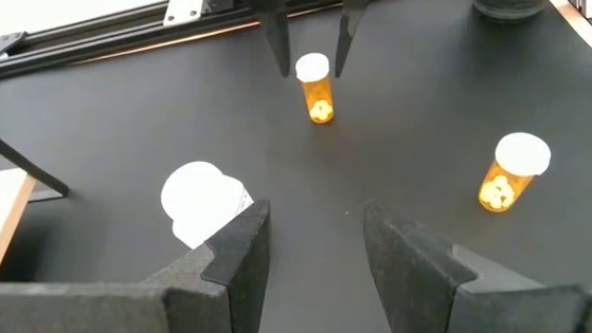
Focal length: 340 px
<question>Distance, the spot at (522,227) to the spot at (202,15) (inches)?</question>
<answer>They're about 15.9 inches apart.</answer>
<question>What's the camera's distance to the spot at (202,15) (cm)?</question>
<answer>42.3 centimeters.</answer>
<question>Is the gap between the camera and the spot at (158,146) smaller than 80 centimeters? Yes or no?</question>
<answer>Yes</answer>
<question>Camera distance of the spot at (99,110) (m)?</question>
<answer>Close to 0.393 meters.</answer>
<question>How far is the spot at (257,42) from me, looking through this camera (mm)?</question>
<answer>The depth is 402 millimeters.</answer>
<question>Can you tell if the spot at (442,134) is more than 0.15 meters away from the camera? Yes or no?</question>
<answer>Yes</answer>
